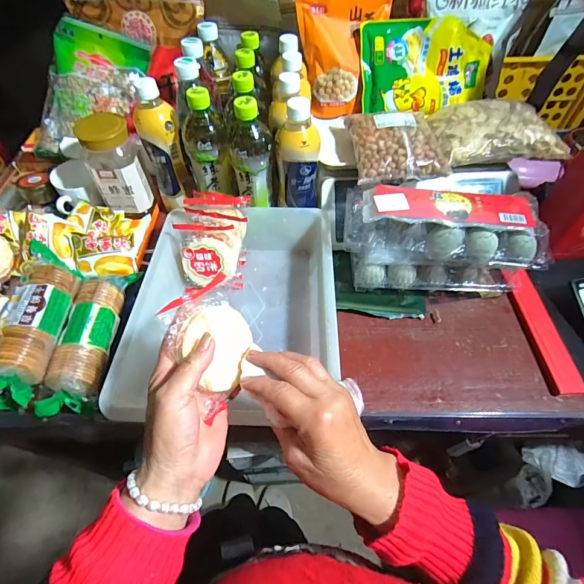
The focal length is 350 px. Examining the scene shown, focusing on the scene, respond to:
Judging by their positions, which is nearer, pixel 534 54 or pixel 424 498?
pixel 424 498

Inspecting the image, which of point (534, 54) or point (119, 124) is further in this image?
point (534, 54)

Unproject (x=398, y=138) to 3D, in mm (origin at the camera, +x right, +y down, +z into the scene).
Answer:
(155, -224, 516)

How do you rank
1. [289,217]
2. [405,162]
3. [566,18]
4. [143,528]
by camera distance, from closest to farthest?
[143,528], [405,162], [289,217], [566,18]

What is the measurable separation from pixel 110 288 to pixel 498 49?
0.741 meters

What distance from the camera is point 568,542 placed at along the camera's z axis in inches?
29.01

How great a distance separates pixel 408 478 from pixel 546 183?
25.39 inches

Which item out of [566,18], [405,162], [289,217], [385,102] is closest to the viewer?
[405,162]

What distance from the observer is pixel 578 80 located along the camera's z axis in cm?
78.8

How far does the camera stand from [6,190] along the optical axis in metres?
0.672

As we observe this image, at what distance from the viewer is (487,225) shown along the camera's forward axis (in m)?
0.436

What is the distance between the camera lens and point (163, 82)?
2.159 feet

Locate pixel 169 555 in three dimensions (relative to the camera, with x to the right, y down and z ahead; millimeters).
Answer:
(-89, 192, 258)

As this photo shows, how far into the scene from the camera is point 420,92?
1.977 ft

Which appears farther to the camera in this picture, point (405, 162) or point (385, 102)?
point (385, 102)

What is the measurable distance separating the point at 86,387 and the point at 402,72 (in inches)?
26.10

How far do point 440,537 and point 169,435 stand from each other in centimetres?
21.0

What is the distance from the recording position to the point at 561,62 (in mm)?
614

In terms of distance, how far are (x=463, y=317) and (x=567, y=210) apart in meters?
0.214

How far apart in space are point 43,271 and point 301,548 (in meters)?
0.437

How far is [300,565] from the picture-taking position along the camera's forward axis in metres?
0.287

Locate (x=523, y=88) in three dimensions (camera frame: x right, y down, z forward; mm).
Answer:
(505, -443, 773)

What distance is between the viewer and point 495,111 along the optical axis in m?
0.568
